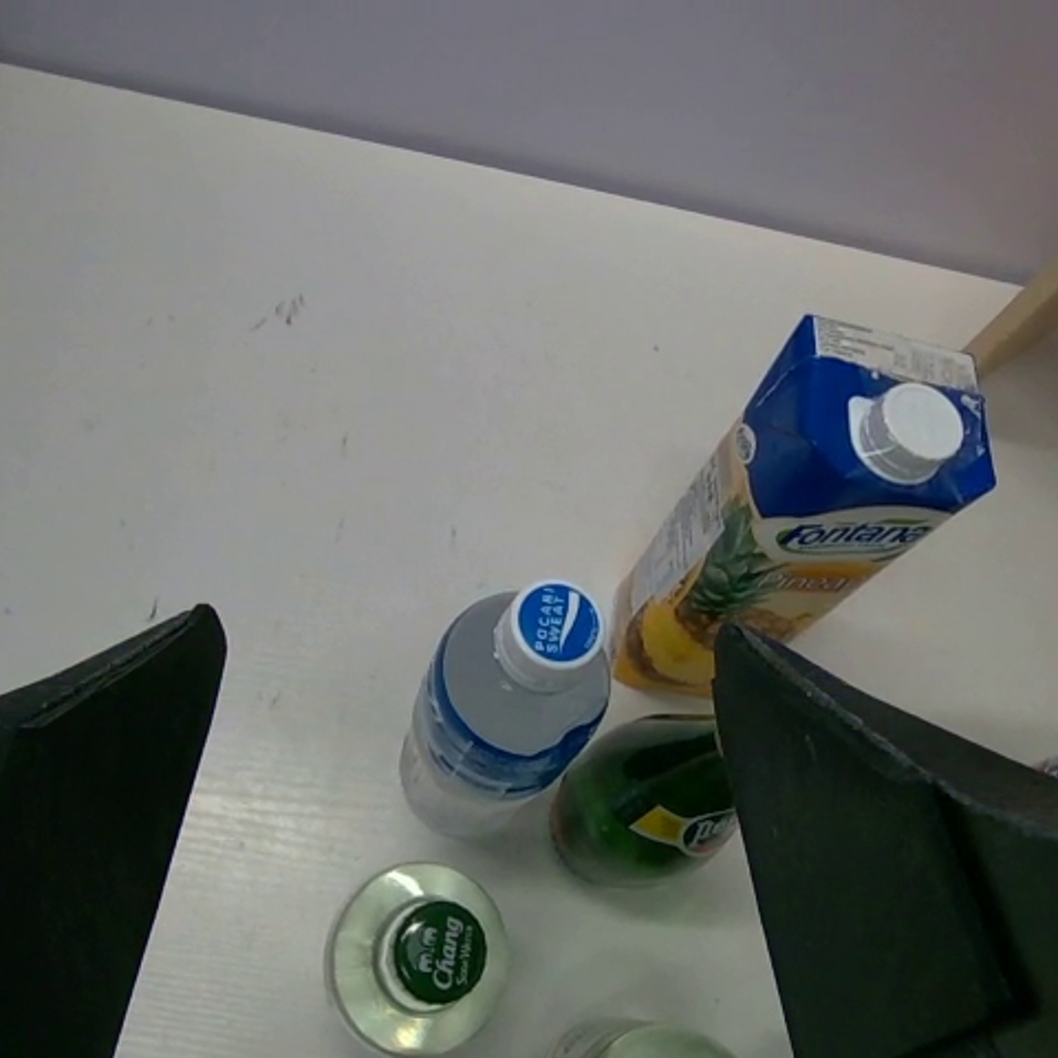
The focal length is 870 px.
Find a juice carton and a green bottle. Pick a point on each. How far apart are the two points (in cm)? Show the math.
Juice carton: pixel (816, 497), depth ~ 29.6 cm
Green bottle: pixel (646, 801), depth ~ 32.8 cm
Difference across the image ~ 12.6 cm
Depth difference = 32.8 - 29.6 = 3.2 cm
Straight-line distance = sqrt(difference across the image**2 + depth difference**2) = sqrt(12.6**2 + 3.2**2) = 13.0 cm
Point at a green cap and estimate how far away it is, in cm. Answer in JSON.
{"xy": [419, 955], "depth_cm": 24.2}
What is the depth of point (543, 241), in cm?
61.7
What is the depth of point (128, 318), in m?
0.524
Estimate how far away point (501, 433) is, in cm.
53.4
